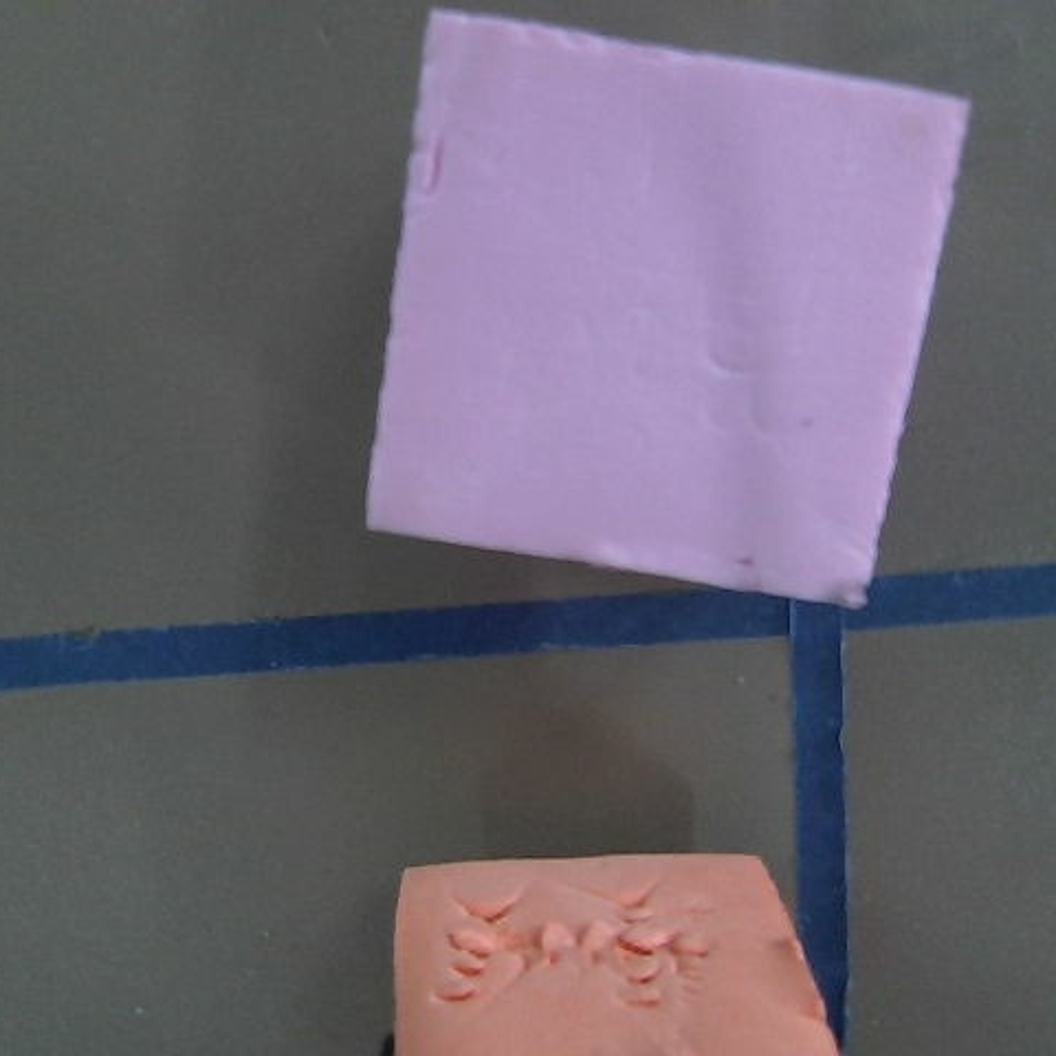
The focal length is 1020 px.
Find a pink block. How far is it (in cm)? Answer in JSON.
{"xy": [667, 269], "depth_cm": 11.7}
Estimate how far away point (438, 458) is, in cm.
12.1
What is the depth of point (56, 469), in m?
0.179
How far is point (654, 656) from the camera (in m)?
0.186
